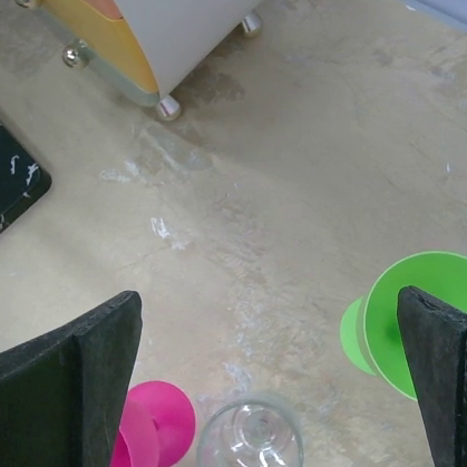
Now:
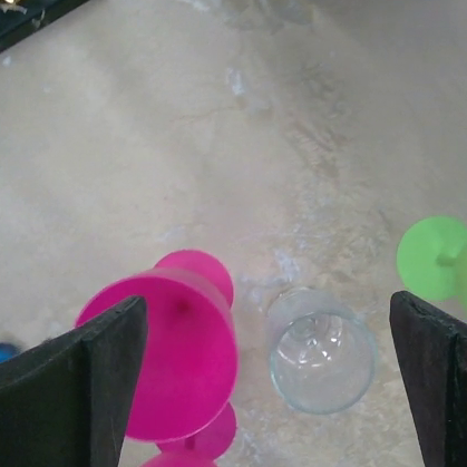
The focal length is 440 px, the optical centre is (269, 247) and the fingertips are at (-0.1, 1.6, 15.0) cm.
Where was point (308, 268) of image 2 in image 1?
[259, 373]
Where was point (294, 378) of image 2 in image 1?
out of view
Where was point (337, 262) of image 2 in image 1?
[285, 361]
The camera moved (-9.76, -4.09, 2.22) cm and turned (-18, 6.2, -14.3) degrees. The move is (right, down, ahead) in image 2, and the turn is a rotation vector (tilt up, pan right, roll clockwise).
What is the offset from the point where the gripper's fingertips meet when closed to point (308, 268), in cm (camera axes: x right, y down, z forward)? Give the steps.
In image 1: (259, 373)
Lens distortion: small
Without the rotation = (259, 373) rotated by (18, -6.2, 14.3) degrees = (199, 221)
Disparity in x = 199 − 308 = -109 px
Pixels from centre = 199 − 269 = -70 px
Depth = (focal length × move right − pixels from centre × move ahead) / disparity = (440 × (-9.76) − (-70) × 2.22) / (-109) = (-4294.4 − (-155.4)) / (-109) = -4139 / (-109) = 38.0 cm
Right of the camera = (x − centre x) × depth / focal length = (308 − 269) × 38.0 / 440 = 3.4 cm
Down from the camera = (y − centre y) × depth / focal length = (268 − 247) × 38.0 / 440 = 1.8 cm
From the fingertips = (right, down, depth) − fingertips = (3.4, 1.8, 38.0) − (-0.1, 1.6, 15.0) = (3.5, 0.2, 23.0) cm
Is that point where the fingertips would close? no
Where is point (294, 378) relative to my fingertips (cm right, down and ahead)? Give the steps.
In image 1: out of view, so can't triangulate
Depth ≈ 31.5 cm
Right of the camera = (x − centre x) × depth / focal length = (294 − 269) × 31.5 / 440 = 1.8 cm
Down from the camera = (y − centre y) × depth / focal length = (378 − 247) × 31.5 / 440 = 9.4 cm
From the fingertips = (right, down, depth) − fingertips = (1.8, 9.4, 31.5) − (-0.1, 1.6, 15.0) = (1.9, 7.8, 16.5) cm
Is that point where the fingertips would close? no
